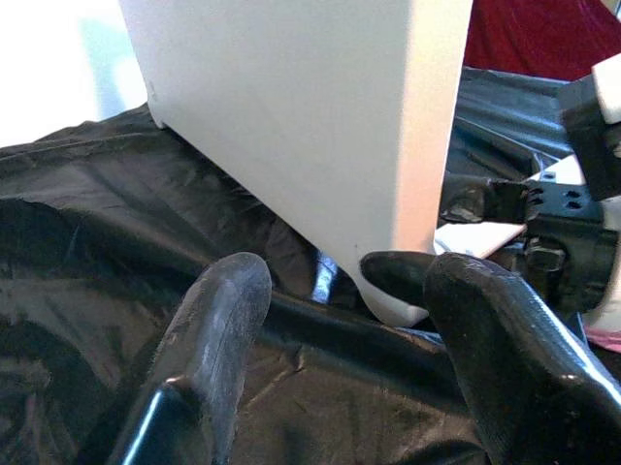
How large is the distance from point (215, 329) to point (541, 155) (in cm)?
47.2

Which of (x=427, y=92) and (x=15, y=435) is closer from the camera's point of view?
(x=427, y=92)

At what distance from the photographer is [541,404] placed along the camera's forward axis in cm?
6.0

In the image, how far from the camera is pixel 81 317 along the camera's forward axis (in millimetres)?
313

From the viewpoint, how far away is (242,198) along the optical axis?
16.86 inches

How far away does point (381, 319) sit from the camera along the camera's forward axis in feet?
0.984

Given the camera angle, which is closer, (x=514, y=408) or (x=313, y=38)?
(x=514, y=408)

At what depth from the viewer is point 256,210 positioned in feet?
1.335

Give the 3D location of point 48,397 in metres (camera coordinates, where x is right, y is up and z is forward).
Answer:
(-0.182, -0.113, 0.264)

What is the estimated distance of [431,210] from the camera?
0.792 feet

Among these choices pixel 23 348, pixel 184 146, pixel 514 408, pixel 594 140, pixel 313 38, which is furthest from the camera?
pixel 184 146

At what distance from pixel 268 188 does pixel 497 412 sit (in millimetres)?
325

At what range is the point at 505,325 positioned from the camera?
0.068 m

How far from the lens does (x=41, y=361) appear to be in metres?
0.284

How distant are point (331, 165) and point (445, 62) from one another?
0.341ft

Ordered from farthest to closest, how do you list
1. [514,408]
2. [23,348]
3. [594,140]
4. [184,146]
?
1. [184,146]
2. [23,348]
3. [594,140]
4. [514,408]

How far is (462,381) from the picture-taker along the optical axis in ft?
0.278

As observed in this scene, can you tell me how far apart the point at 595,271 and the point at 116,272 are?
13.86 inches

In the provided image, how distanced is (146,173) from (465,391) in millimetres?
492

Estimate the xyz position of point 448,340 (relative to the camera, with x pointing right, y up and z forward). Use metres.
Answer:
(0.031, -0.025, 0.091)

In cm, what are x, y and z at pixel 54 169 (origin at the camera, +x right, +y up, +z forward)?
(-33.2, 8.1, 49.5)

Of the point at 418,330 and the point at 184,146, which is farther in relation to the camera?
the point at 184,146

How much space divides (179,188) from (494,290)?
1.430 feet
